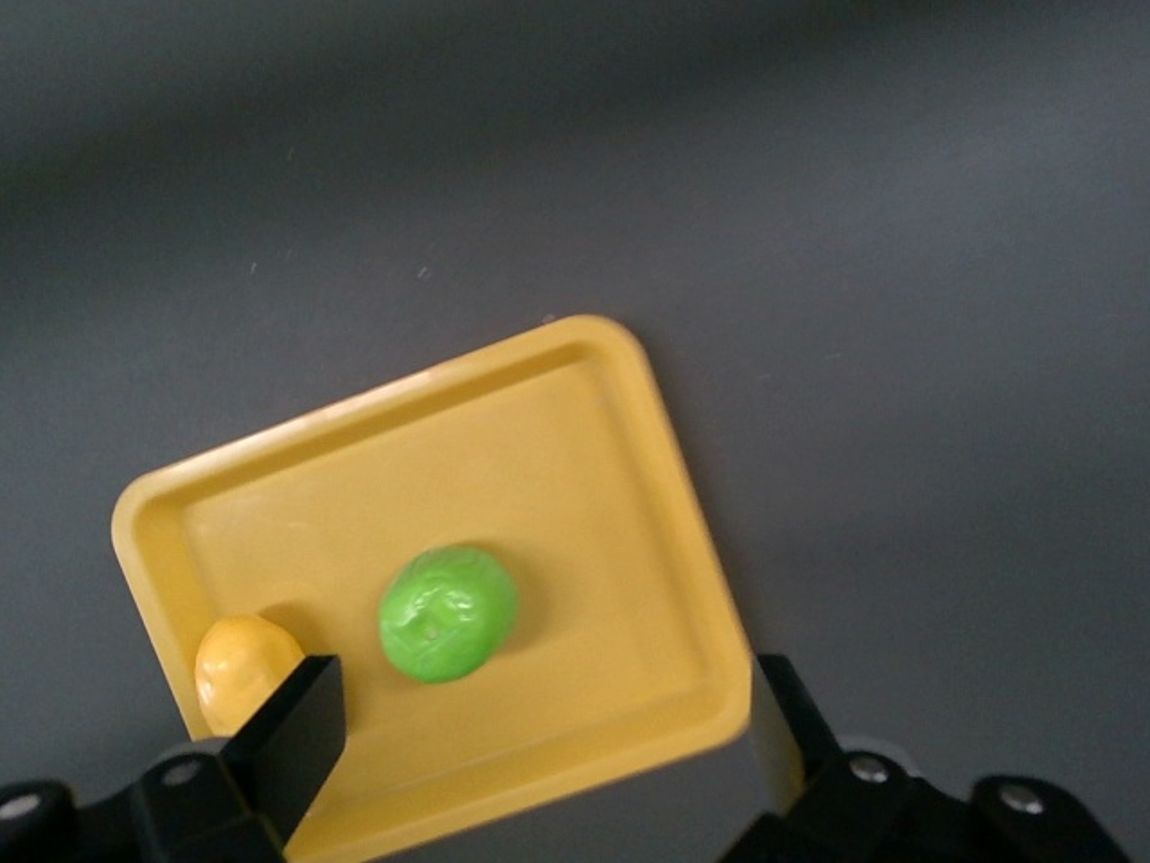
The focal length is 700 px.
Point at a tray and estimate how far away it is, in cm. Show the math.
Pixel: (529, 450)
Endpoints: (360, 395), (508, 814)
Apparent size = √((508 - 360)² + (814 - 395)²) = 444 px
Real size ≈ 26.4 cm
Distance from the camera = focal length · real size / apparent size = 700 · 26.4 / 444 = 41.6 cm
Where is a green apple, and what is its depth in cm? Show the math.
Pixel: (450, 610)
Endpoints: (397, 668), (494, 559)
Apparent size = √((494 - 397)² + (668 - 559)²) = 146 px
Real size ≈ 7.8 cm
Distance from the camera = focal length · real size / apparent size = 700 · 7.8 / 146 = 37.4 cm
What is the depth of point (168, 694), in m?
0.444
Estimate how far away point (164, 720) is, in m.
0.445
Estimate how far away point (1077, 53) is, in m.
0.407
